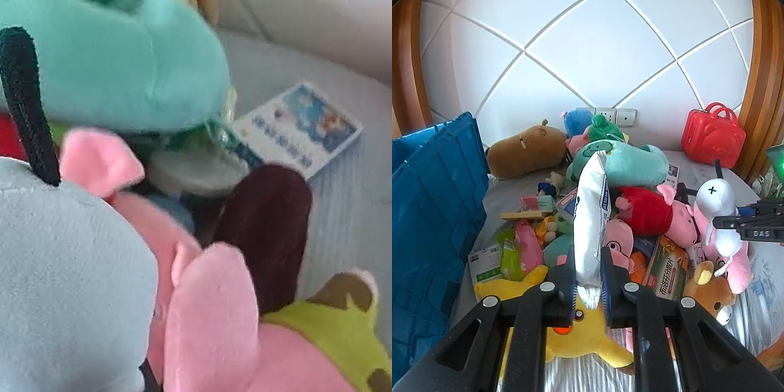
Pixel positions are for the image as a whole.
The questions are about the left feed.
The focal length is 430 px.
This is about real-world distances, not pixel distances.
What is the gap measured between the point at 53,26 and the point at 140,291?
0.184 m

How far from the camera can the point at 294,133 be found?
0.478m

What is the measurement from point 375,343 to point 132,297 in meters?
0.191

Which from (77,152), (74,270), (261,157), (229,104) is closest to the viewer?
(74,270)

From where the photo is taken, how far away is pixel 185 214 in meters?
0.308

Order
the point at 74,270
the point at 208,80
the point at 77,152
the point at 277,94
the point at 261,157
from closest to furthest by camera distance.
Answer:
the point at 74,270 < the point at 77,152 < the point at 208,80 < the point at 261,157 < the point at 277,94

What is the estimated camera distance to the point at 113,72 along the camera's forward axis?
235mm

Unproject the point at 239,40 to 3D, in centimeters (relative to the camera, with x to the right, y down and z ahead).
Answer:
(7.5, -22.5, 60.8)

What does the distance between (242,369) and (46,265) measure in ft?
0.438

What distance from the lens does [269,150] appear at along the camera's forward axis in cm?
45.1

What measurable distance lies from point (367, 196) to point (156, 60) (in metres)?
0.317

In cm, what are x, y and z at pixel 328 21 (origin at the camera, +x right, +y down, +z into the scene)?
(21.8, -26.5, 61.1)

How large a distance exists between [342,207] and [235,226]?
20.9 centimetres

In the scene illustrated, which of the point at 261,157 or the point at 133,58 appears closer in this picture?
the point at 133,58

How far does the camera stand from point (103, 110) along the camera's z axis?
239 millimetres

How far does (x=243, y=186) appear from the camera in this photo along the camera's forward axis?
0.991ft

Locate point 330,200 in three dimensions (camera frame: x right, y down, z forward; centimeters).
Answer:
(14.5, 0.2, 44.9)

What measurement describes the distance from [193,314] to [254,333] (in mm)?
30

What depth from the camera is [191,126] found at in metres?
0.299

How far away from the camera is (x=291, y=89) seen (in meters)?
0.531

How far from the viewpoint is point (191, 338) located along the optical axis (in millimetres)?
190

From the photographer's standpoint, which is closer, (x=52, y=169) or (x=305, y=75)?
(x=52, y=169)

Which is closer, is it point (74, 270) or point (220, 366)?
point (74, 270)
